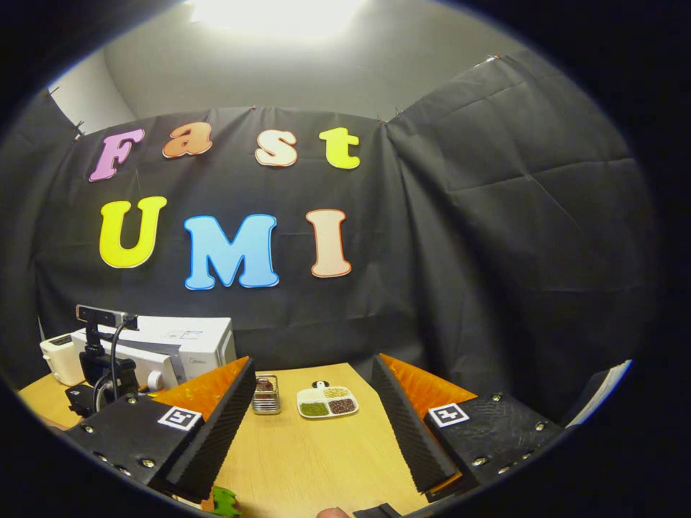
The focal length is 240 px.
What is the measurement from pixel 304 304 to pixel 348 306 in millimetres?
174

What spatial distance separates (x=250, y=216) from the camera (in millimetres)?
795

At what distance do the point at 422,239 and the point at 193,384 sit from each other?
0.89 m

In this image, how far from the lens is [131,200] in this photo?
59.4 cm

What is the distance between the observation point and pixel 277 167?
2.829ft

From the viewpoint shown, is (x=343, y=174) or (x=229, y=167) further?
(x=343, y=174)

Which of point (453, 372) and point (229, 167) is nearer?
point (453, 372)

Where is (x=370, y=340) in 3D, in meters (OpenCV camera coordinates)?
(0.110, 0.377, 0.888)

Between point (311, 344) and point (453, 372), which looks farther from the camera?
point (311, 344)

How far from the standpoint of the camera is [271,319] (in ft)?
2.53

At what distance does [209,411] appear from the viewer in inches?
2.62

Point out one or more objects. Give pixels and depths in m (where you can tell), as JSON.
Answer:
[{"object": "microwave", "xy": [188, 342], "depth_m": 0.384}, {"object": "metal caddy", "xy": [266, 396], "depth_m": 0.438}, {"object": "toaster", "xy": [60, 358]}, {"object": "table", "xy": [311, 460]}]

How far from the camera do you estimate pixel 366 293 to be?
0.92 metres

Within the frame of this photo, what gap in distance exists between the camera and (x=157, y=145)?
0.65 m

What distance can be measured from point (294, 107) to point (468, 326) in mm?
1366

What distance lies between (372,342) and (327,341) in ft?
0.63

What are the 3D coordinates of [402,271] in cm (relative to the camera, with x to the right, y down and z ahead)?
(23.9, 5.8, 93.8)

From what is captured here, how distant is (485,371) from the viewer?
54.9cm
